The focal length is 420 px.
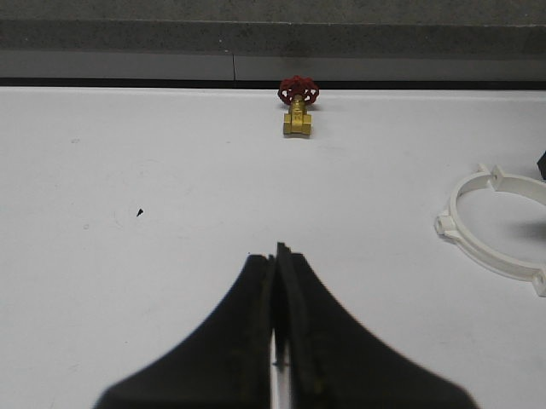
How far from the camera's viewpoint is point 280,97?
1.765ft

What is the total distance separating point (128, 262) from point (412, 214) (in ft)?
0.92

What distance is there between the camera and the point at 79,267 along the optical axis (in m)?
0.38

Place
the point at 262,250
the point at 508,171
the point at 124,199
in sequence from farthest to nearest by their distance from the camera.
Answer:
the point at 508,171, the point at 124,199, the point at 262,250

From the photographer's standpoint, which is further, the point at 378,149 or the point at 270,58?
the point at 270,58

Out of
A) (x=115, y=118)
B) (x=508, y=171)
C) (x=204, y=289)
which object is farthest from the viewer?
(x=115, y=118)

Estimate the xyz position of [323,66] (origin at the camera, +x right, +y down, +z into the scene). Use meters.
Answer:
(0.066, -0.159, 0.557)

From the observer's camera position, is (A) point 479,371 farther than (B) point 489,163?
No

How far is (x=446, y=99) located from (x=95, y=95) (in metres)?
0.47

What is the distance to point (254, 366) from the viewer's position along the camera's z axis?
0.06 meters

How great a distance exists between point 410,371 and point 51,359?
339 mm

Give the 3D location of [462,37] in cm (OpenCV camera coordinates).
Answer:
(23.1, -18.1, 51.6)

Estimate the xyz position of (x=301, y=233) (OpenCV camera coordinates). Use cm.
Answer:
(2.7, 4.7, 40.9)

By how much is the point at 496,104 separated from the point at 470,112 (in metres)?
0.04

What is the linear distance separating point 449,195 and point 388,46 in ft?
0.68

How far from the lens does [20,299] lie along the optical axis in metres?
0.36

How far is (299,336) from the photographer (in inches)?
2.94

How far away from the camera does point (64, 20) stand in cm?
50.9

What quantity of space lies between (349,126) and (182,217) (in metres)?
0.24

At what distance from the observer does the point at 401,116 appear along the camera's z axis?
538 mm

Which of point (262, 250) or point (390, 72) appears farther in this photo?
point (390, 72)

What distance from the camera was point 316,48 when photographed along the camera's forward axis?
0.54 meters

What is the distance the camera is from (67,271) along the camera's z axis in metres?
0.38
